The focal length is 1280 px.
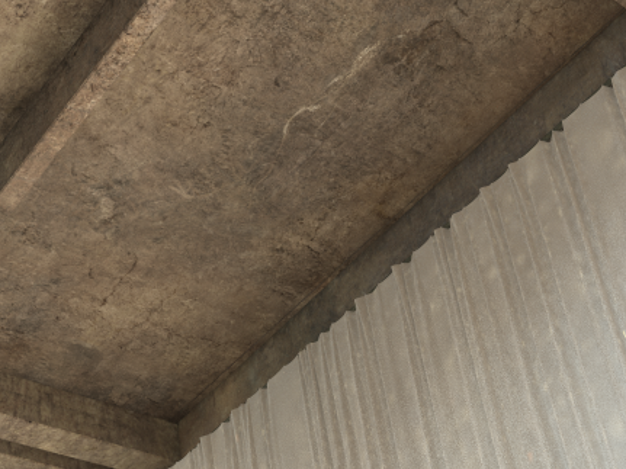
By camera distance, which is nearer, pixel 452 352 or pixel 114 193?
pixel 452 352

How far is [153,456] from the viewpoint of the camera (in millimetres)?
14425

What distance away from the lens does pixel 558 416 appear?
988 cm

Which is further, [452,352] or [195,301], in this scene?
[195,301]

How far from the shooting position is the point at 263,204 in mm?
12442

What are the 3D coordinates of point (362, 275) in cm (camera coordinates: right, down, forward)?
(49, 41, 1300)

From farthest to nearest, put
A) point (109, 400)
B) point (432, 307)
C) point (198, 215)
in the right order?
1. point (109, 400)
2. point (198, 215)
3. point (432, 307)

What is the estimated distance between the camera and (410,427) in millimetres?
11332

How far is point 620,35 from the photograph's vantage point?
36.7 ft

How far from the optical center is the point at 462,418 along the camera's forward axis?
426 inches

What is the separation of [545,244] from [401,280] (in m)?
1.78

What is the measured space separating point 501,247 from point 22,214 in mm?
4378

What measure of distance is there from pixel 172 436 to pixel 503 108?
5.61 meters

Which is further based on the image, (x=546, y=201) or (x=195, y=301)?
(x=195, y=301)

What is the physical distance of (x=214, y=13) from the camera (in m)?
10.8

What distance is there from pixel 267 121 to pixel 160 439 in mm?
4628

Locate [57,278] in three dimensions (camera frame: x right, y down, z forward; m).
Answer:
(-2.48, 0.45, 12.84)

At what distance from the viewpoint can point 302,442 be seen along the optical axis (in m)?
12.6

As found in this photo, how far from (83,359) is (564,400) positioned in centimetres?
589

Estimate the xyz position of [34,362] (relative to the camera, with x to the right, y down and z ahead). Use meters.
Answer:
(-2.94, 1.36, 13.77)

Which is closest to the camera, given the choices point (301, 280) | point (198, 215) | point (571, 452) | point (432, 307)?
point (571, 452)

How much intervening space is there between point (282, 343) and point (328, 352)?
1.14 m

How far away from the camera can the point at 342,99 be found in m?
11.6
